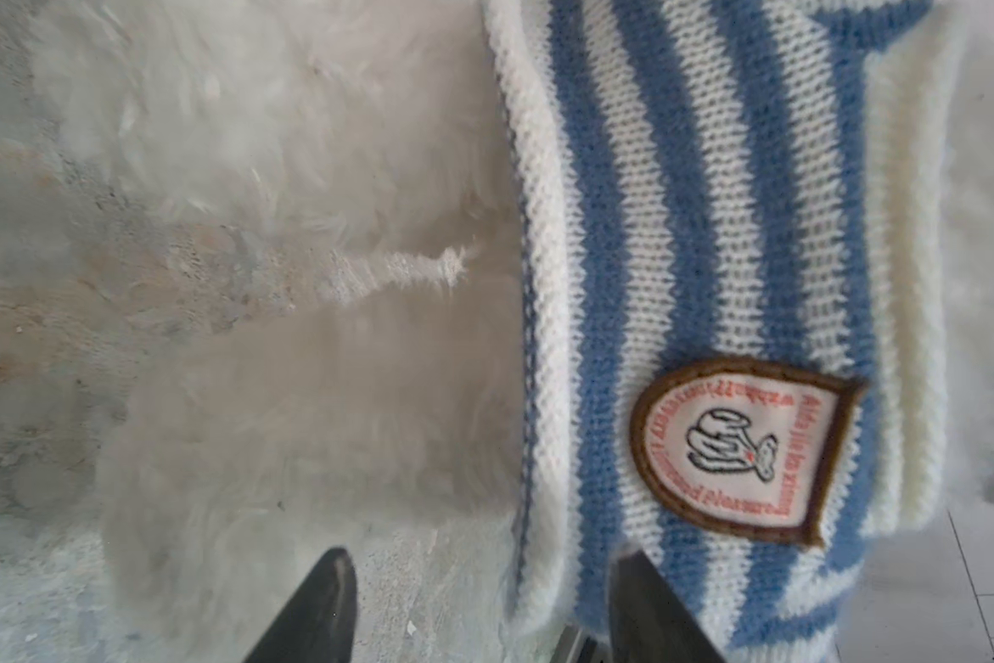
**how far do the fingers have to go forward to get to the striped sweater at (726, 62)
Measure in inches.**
approximately 1.5 in

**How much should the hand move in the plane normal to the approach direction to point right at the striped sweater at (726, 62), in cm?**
right by 4.3 cm, up by 7.1 cm

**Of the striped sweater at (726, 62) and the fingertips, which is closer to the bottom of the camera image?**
the fingertips

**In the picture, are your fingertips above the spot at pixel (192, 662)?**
yes

